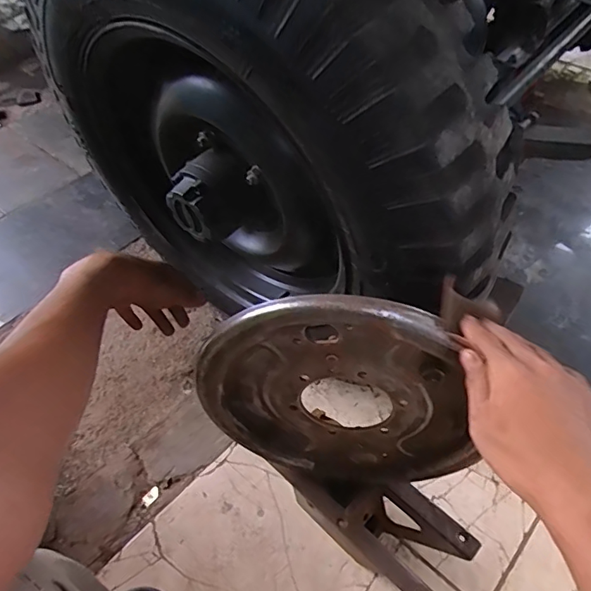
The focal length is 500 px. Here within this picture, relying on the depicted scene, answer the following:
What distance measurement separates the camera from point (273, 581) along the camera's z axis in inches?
25.54

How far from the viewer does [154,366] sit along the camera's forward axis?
2.908ft

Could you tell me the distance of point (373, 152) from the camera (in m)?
0.41

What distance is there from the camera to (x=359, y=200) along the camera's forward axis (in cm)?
44.9

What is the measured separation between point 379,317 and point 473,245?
12.8 centimetres

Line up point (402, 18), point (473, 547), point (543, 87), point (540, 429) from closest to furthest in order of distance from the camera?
point (540, 429) < point (402, 18) < point (473, 547) < point (543, 87)

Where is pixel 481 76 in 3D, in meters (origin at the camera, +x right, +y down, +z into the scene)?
(0.151, -0.178, 0.408)

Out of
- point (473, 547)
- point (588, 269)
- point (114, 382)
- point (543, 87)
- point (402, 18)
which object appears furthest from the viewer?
point (543, 87)

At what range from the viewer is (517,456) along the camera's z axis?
0.30 m

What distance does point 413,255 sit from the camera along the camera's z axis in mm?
466

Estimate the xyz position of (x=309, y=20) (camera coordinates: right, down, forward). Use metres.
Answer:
(0.010, -0.201, 0.366)

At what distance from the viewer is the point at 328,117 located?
0.41 m

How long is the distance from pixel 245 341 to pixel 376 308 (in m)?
0.12

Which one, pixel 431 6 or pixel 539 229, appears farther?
pixel 539 229

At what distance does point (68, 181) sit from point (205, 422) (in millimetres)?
749

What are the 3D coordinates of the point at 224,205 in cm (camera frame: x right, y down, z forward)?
(-8.8, -11.2, 62.4)

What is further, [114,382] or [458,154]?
[114,382]

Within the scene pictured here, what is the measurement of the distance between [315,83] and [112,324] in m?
0.66

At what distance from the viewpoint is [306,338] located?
0.44 m

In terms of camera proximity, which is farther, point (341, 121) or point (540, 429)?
point (341, 121)

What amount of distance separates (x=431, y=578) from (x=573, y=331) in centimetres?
51.1

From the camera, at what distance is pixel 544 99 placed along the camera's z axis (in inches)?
56.81

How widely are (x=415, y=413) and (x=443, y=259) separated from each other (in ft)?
0.51
